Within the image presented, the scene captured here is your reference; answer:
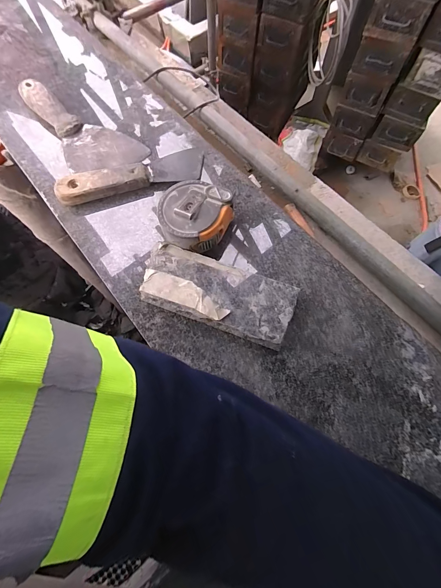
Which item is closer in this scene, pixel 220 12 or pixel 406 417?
pixel 406 417

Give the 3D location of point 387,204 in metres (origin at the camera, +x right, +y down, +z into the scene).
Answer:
(1.123, -0.602, 1.845)

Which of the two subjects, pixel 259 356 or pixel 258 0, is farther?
pixel 258 0

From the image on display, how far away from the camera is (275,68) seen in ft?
4.841

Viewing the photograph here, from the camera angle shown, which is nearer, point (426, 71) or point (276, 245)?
point (276, 245)

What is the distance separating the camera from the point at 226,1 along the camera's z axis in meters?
1.323

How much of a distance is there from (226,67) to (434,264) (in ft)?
5.175

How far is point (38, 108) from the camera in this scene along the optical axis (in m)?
0.349

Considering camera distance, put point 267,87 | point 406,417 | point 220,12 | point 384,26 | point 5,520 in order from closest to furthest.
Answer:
point 5,520
point 406,417
point 384,26
point 220,12
point 267,87

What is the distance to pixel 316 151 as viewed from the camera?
1681 millimetres

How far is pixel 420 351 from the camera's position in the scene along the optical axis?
254 mm

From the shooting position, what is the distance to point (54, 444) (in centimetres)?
9.6

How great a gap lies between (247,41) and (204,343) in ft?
5.916

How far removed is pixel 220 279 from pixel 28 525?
0.205 m

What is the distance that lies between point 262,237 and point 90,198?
7.85 inches

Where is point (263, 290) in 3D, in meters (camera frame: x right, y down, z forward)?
(0.040, -0.003, 0.258)

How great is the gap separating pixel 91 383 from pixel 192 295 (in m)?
0.156

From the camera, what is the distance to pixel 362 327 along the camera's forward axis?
0.262m

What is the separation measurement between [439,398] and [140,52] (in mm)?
1382

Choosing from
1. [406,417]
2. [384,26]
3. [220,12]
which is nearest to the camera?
[406,417]

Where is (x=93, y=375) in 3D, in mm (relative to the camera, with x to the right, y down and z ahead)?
(-50, 32, 108)

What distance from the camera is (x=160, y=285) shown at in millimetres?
261

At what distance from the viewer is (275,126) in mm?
1753
